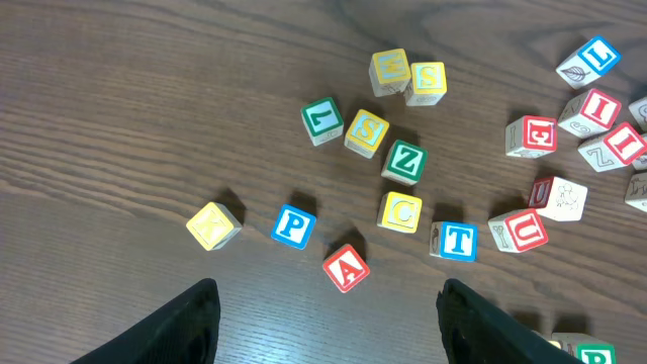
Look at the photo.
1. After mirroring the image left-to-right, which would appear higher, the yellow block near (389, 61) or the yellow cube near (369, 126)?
the yellow block
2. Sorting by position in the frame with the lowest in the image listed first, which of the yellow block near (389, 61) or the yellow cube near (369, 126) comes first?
the yellow cube
